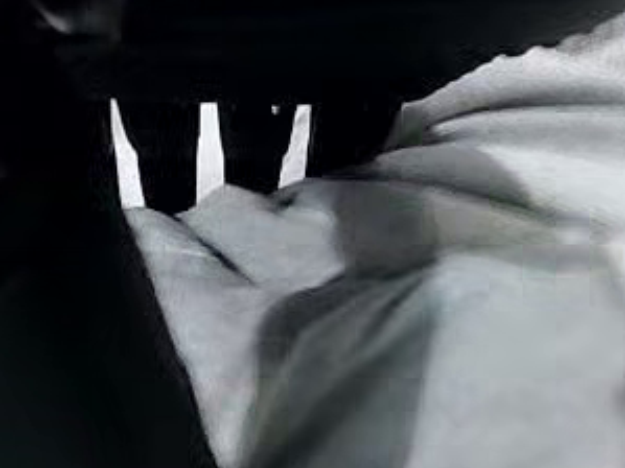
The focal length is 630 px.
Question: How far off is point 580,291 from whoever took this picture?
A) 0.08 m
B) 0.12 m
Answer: B)

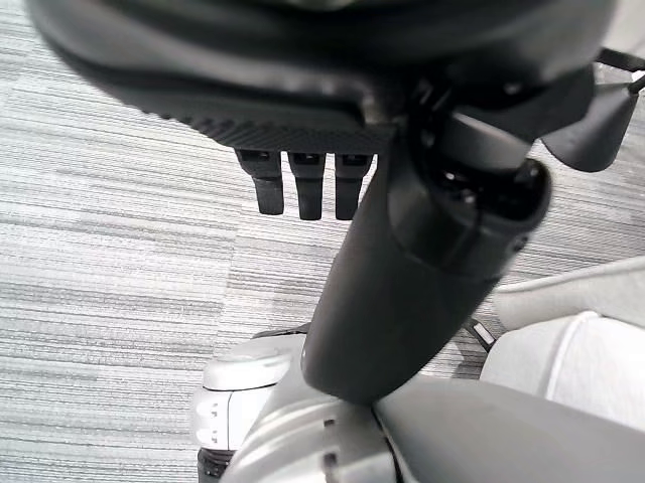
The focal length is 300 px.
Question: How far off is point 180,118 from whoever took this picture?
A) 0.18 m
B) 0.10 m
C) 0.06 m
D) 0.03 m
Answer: C)

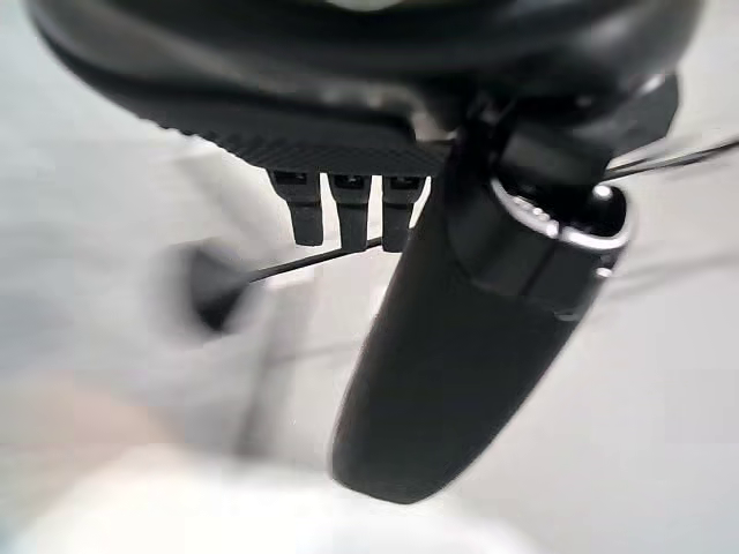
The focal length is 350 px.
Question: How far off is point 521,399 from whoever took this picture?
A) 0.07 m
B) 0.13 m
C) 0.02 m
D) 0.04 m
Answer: A)

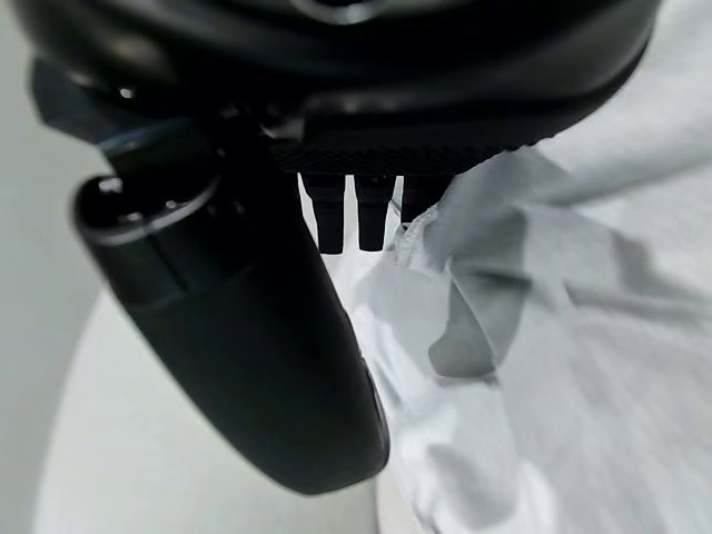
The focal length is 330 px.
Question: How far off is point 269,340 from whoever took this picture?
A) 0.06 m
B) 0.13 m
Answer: A)

